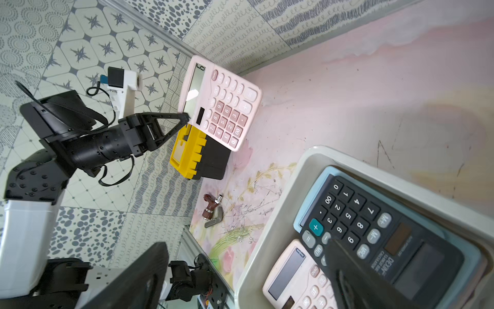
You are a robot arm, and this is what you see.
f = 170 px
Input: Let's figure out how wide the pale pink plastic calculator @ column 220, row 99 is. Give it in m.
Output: 0.151m
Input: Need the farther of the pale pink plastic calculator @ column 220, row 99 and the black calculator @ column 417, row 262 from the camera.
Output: the pale pink plastic calculator
